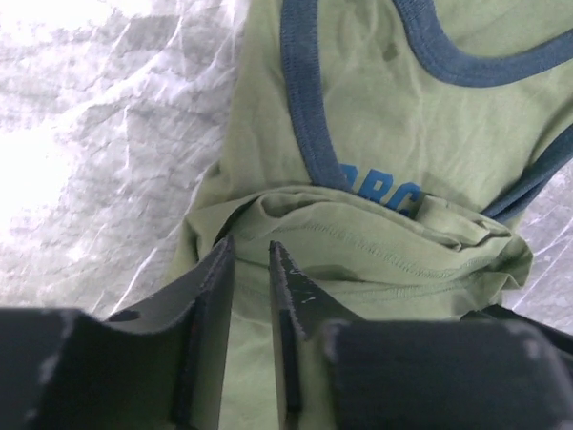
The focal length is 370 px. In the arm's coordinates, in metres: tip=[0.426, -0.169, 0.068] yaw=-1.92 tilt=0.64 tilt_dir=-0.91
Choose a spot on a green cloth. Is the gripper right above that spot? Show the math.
Green cloth: pixel (461, 143)
Where the gripper would land: (236, 227)
Gap right in the picture ≈ 0.154 m
Gap up in the picture ≈ 0.025 m
Picture right, in the arm's axes = (cos(yaw), sin(yaw)) = (cos(-1.92), sin(-1.92)) = (-0.342, -0.940)
Picture up, in the arm's axes = (-sin(yaw), cos(yaw)) = (0.940, -0.342)
Move = gap right × picture right + gap up × picture up = 0.154 × (-0.342, -0.940) + 0.025 × (0.940, -0.342) = (-0.029, -0.153) m
Target = tip + move = (0.426, -0.169) + (-0.029, -0.153) = (0.397, -0.322) m
Length of the move = √((-0.029)² + (-0.153)²) = 0.156 m
Lined up (within 0.02 m)? 0.156 ≥ 0.02, so no
